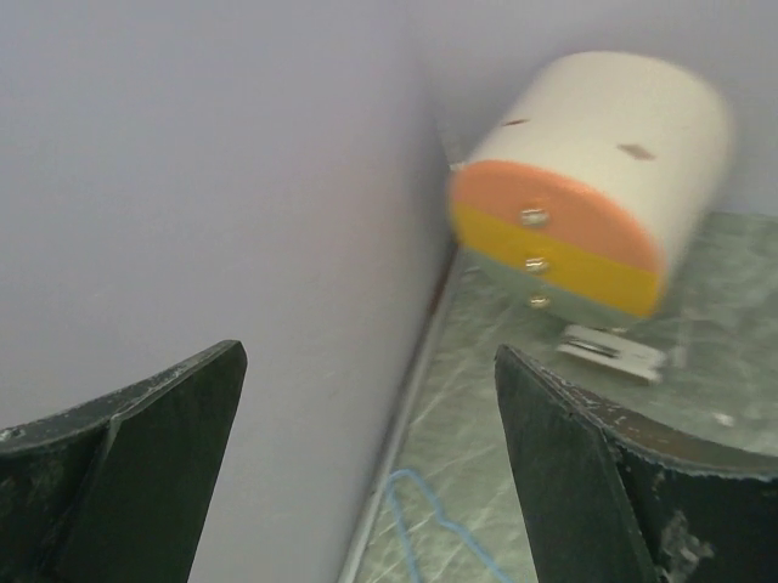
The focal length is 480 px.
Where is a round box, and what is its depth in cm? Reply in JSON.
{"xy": [581, 199], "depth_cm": 39.0}
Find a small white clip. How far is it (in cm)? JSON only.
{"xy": [636, 358], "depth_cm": 51.8}
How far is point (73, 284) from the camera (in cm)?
24.3
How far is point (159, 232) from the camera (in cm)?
28.4
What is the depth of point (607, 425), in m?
0.087
